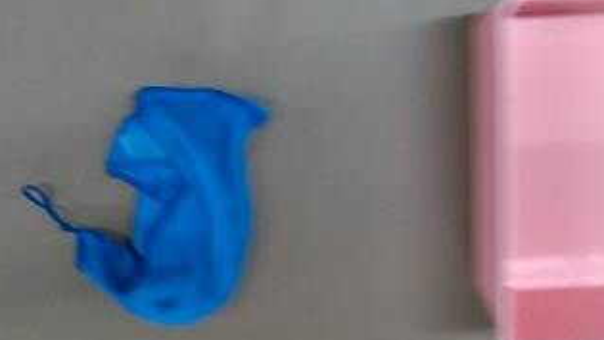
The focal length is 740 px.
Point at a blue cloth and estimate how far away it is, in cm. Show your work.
Pixel: (177, 148)
Opposite edges: (88, 276), (245, 143)
Size in pixels = √((245 - 88)² + (276 - 143)²) = 206 px
Physical size ≈ 16.1 cm
Depth = focal length · physical size / size in pixels = 740 · 16.1 / 206 = 57.8 cm
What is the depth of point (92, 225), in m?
0.592
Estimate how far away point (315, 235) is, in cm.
58.9
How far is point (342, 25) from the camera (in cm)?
56.1
